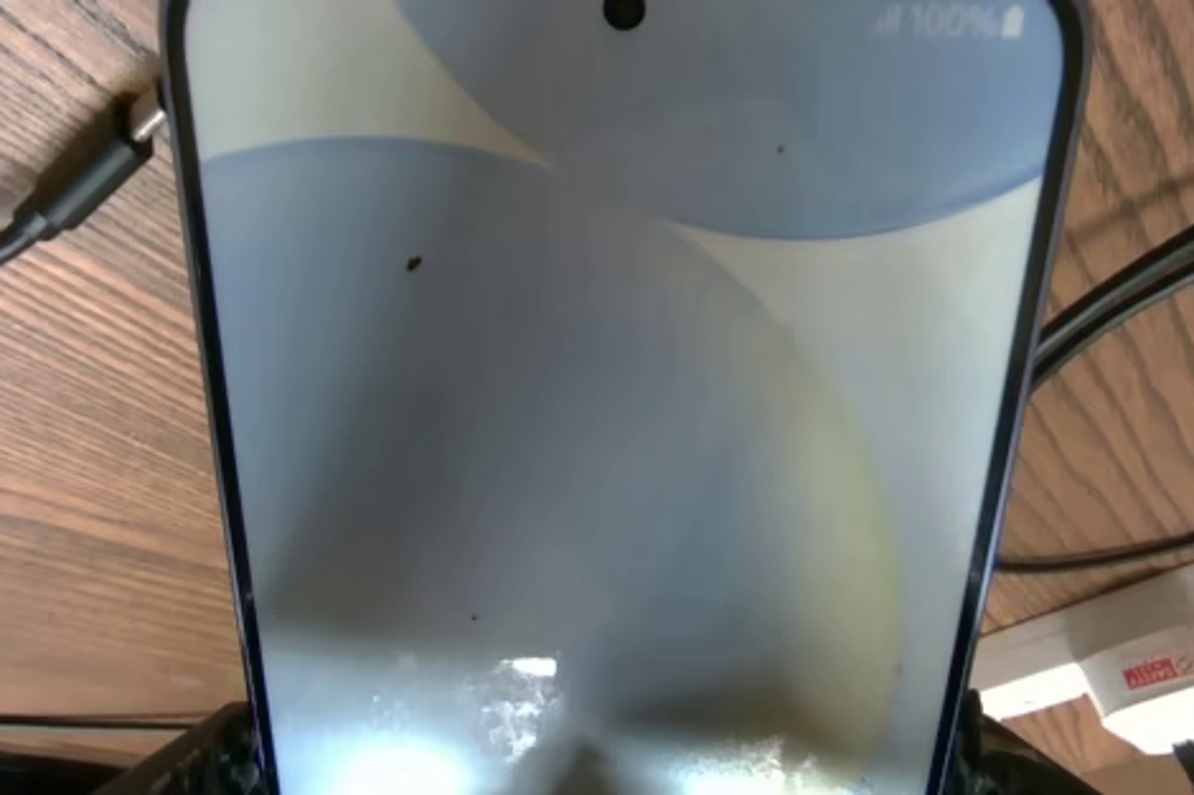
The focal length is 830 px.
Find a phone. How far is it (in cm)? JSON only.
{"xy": [621, 242], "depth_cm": 7.0}
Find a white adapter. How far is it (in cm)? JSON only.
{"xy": [1134, 646], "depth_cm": 32.4}
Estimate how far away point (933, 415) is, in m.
0.075
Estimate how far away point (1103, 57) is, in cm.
14.5
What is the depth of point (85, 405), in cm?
18.4
